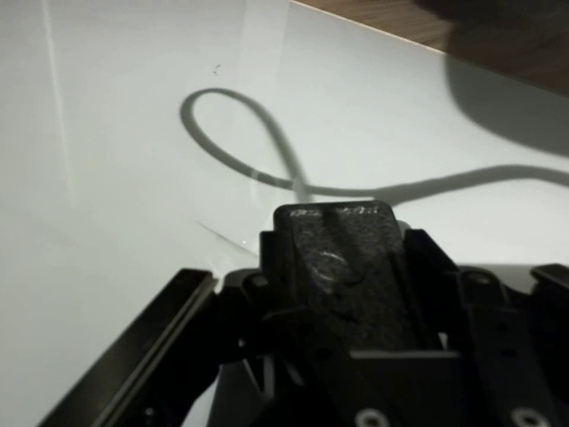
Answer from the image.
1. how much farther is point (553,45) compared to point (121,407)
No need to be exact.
~61 cm
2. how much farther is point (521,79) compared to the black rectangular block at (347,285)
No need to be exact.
~37 cm
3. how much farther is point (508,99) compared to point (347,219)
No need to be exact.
~27 cm
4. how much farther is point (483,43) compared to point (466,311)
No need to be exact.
~52 cm
